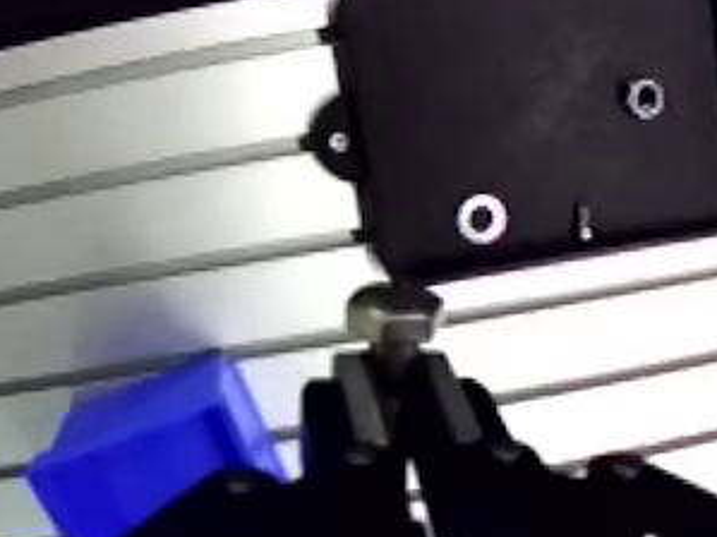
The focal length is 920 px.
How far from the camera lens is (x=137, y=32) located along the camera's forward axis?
0.421 metres

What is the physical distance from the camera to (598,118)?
448 mm

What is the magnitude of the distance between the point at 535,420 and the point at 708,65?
211mm

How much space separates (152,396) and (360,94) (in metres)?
0.175

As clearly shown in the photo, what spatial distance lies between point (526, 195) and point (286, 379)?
0.505 feet

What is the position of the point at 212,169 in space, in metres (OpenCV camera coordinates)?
(-0.071, -0.049, 0.443)

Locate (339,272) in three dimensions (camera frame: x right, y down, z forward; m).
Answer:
(-0.010, 0.002, 0.462)

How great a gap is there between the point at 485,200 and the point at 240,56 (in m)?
0.138

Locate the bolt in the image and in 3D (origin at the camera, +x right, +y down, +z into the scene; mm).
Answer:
(394, 312), at (7, 8, 171)

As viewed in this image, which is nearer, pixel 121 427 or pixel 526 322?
pixel 121 427

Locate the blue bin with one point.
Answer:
(140, 466)

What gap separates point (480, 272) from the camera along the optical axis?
17.90 inches

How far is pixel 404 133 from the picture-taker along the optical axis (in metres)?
0.441

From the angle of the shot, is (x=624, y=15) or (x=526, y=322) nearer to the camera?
(x=624, y=15)

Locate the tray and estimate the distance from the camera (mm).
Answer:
(535, 75), 440 mm

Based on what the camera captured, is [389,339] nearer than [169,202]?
Yes

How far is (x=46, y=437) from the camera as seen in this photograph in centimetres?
47.3

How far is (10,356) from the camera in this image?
1.502 feet

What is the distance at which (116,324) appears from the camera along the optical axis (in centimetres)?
45.9

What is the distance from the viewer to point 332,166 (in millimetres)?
440
